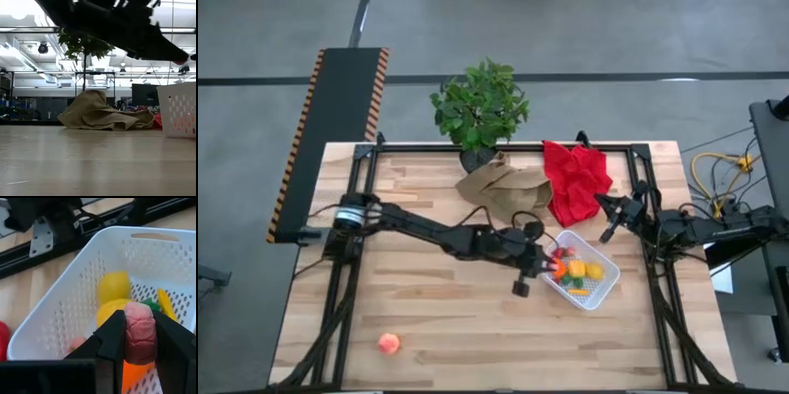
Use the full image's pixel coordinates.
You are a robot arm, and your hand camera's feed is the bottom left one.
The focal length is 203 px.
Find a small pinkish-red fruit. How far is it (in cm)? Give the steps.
Pixel: (139, 319)
Edges: (139, 303), (141, 365)
Size in pixels = sqrt((141 - 139)**2 + (365 - 303)**2) = 62 px
Actual size ~ 2.9 cm
Distance from the camera = focal length * actual size / size in pixels = 203 * 2.9 / 62 = 9.5 cm
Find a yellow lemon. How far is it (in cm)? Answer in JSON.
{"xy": [113, 285], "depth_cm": 26.1}
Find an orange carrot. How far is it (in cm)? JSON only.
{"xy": [133, 370], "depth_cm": 20.3}
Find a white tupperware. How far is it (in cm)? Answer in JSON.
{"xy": [167, 233], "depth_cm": 23.6}
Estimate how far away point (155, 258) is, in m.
0.266
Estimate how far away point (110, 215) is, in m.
0.425
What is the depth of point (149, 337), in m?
0.086
